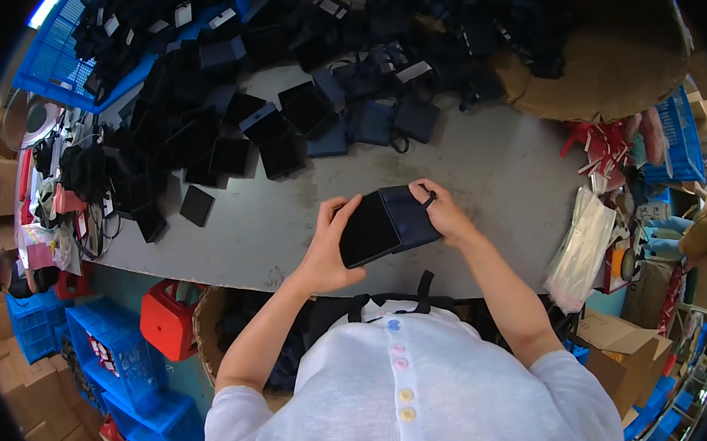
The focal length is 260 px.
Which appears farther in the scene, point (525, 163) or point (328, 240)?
point (525, 163)

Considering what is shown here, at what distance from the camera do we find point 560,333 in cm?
65.0

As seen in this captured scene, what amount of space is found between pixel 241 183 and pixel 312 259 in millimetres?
354

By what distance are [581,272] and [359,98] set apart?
2.623ft

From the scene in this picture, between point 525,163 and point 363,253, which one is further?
point 525,163

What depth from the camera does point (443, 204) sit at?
1.189 feet

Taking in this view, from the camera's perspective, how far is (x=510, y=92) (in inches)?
21.20

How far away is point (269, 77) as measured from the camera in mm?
568

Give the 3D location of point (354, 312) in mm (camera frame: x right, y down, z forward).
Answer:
(1, 152, 405)

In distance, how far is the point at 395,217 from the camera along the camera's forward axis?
0.351m

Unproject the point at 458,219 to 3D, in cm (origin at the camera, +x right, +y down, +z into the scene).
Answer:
(15.0, -0.3, 34.9)

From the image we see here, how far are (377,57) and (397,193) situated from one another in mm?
348

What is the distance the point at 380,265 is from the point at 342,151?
276mm

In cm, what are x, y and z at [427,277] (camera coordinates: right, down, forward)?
(16.1, 12.4, 53.5)

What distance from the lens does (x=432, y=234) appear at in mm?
372

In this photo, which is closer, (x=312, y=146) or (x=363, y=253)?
(x=363, y=253)

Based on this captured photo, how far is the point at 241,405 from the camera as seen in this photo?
22.4cm

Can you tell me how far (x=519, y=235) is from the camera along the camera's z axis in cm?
57.5

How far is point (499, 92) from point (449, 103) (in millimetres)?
160

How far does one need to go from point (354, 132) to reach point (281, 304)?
389mm

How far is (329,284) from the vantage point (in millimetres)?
332
